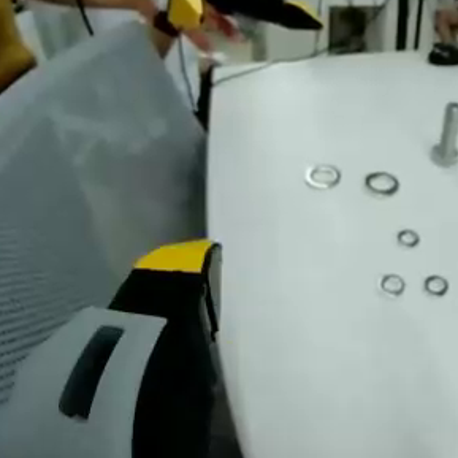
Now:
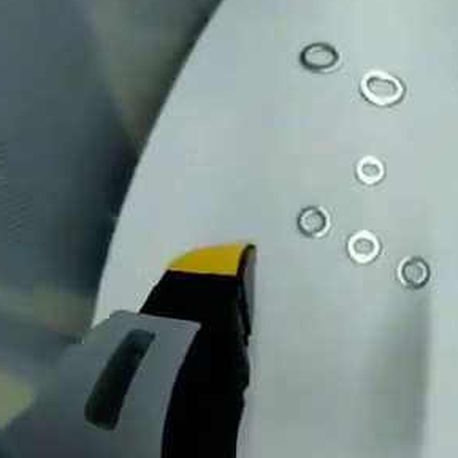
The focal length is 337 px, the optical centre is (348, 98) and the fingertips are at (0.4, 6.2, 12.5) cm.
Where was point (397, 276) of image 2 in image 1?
out of view
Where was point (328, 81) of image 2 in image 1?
[337, 191]
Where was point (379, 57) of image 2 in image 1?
[366, 162]
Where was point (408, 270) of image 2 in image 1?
out of view
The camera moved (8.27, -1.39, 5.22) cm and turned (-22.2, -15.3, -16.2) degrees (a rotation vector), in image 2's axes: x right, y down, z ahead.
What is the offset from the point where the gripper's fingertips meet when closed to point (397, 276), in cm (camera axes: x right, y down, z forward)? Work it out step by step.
In image 1: out of view, so can't triangulate
Depth by eye ≈ 16.5 cm
Right of the camera ≈ 2.7 cm
Down from the camera ≈ 9.8 cm
From the fingertips = (right, down, depth) - fingertips = (2.7, 9.8, 16.5) - (0.4, 6.2, 12.5) = (2.3, 3.6, 4.0) cm
Would the fingertips close on that exact spot? no
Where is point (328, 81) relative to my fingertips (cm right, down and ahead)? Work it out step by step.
In image 1: (337, 191)
Lens distortion: small
With the camera's turn undone = (337, 191) rotated by (22.2, 15.3, 16.2) degrees = (420, 66)
Disparity in x = 420 - 328 = 92 px
Pixels from centre = 420 - 348 = 72 px
Depth = (focal length · move right - pixels from centre · move ahead) / disparity = (337 · 8.27 - 72 · 5.22) / 92 = (2786.99 - 375.84) / 92 = 2411.15 / 92 = 26.2 cm
Right of the camera = (x - centre x) · depth / focal length = (328 - 348) · 26.2 / 337 = -1.6 cm
Down from the camera = (y - centre y) · depth / focal length = (81 - 98) · 26.2 / 337 = -1.3 cm
From the fingertips = (right, down, depth) - fingertips = (-1.6, -1.3, 26.2) - (0.4, 6.2, 12.5) = (-2.0, -7.5, 13.7) cm
Would the fingertips close on that exact spot? no
